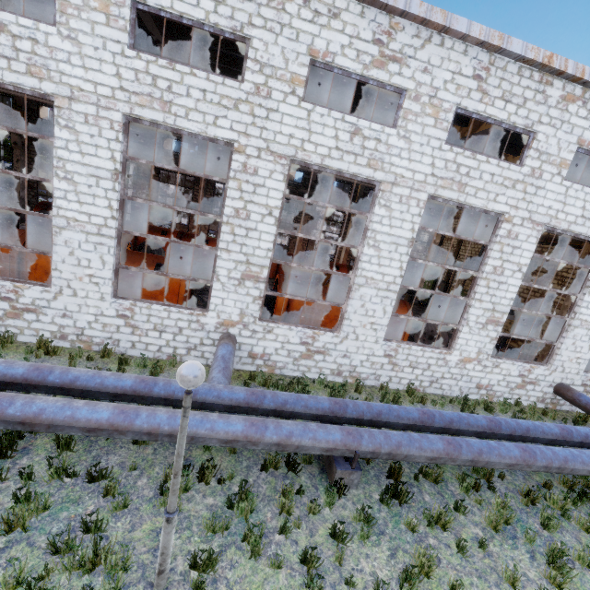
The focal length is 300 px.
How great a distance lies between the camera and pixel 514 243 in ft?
33.4

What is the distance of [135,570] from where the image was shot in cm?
424

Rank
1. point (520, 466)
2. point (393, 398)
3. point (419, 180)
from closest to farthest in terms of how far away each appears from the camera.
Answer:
point (520, 466)
point (419, 180)
point (393, 398)

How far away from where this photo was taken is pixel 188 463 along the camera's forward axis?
6129mm

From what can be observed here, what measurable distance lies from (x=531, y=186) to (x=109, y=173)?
12.9 m

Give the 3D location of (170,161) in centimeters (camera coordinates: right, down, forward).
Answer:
(-994, -1060, 2347)

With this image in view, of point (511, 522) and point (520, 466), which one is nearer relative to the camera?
point (511, 522)

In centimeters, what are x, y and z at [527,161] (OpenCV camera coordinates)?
(746, -427, 945)

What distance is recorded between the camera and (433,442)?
650 centimetres

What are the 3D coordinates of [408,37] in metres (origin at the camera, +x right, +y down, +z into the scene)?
(3.12, -7.06, 8.08)

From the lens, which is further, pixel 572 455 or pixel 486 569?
pixel 572 455

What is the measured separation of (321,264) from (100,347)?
57.0ft

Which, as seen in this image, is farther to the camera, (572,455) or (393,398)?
(393,398)

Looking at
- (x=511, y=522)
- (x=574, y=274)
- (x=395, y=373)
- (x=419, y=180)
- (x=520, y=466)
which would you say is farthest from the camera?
(x=574, y=274)

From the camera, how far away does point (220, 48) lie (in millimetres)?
11477

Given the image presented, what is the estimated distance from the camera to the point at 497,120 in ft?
29.6

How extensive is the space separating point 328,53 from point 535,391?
1438cm

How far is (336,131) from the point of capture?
334 inches

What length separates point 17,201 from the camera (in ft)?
75.6

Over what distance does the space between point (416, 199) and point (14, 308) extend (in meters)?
12.6

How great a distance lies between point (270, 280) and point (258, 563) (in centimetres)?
1905

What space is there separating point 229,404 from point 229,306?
3636mm

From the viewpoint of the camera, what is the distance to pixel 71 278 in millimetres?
8648
